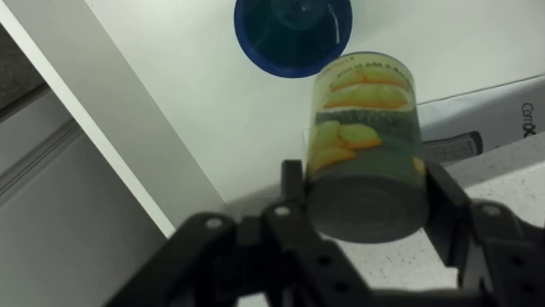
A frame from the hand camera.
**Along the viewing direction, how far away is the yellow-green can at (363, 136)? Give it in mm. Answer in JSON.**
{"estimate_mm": 152}

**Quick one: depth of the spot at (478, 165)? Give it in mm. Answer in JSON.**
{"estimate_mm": 266}

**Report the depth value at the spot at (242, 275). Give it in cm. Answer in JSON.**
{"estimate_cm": 12.0}

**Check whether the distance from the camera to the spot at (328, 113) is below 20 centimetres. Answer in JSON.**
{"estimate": true}

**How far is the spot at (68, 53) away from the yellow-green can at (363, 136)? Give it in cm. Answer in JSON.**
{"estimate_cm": 29.6}

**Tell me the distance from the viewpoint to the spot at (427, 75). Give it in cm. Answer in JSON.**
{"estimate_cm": 39.0}

